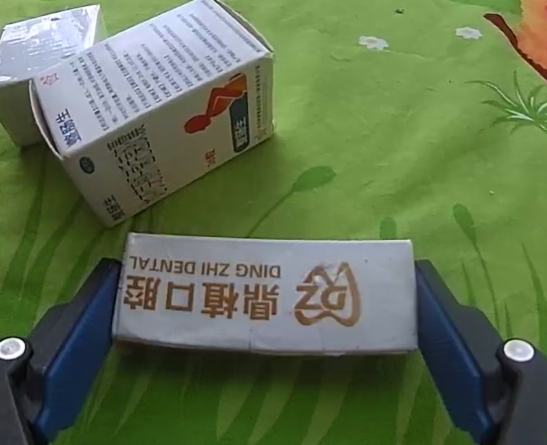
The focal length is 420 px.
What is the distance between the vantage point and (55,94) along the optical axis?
0.105 m

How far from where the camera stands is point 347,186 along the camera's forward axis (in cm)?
14.0

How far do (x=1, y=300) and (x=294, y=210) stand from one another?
105mm

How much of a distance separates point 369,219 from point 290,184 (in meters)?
0.028

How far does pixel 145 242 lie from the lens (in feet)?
0.367

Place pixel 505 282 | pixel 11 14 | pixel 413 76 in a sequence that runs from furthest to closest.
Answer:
pixel 11 14 > pixel 413 76 > pixel 505 282

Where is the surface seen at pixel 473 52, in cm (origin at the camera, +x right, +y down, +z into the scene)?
(9.5, -7.6, 17.1)

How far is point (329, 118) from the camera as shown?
0.499ft

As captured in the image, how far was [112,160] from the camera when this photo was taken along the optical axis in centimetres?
10.8

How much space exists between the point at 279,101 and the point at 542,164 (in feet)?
0.358

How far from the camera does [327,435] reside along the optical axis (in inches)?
4.17

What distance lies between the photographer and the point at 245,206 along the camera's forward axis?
13.6 centimetres

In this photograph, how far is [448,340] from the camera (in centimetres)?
8.4

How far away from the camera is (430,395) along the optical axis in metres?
0.110

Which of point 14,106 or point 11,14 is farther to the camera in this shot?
point 11,14

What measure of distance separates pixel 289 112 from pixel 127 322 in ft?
0.308

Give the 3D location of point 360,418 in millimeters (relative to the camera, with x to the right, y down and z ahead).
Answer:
(24, 56, 108)

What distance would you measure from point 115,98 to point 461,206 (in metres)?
0.115

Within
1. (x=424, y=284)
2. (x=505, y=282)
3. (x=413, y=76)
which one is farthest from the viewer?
(x=413, y=76)

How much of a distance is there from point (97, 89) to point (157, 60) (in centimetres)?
1.9

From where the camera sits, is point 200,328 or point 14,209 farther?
point 14,209

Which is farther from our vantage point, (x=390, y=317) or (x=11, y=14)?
(x=11, y=14)

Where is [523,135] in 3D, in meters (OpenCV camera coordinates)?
(0.104, -0.032, 0.150)
